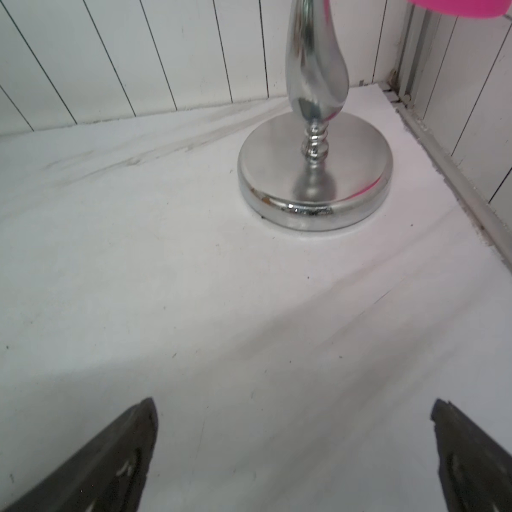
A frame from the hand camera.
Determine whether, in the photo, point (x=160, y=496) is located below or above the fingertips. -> Below.
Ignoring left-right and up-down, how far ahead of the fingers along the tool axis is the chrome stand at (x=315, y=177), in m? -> 0.191 m.
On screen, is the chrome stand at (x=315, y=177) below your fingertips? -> No.
